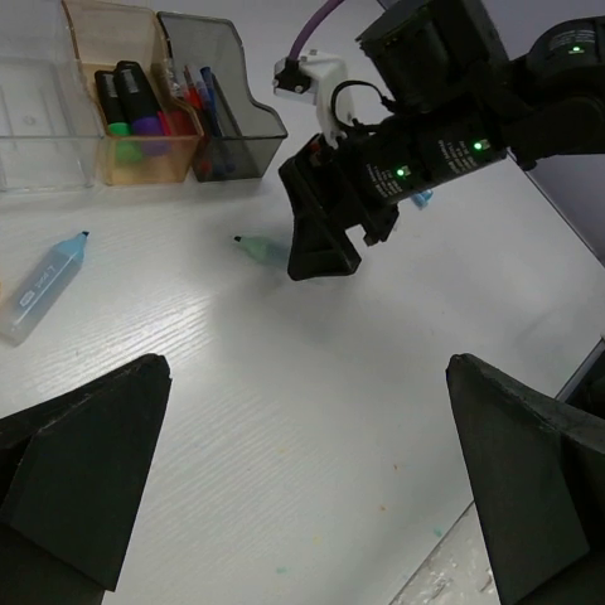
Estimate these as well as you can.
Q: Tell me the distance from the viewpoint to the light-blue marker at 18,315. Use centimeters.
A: About 34.1 centimeters
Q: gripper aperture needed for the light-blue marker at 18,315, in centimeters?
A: About 2.3 centimeters
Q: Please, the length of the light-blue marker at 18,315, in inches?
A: About 4.0 inches
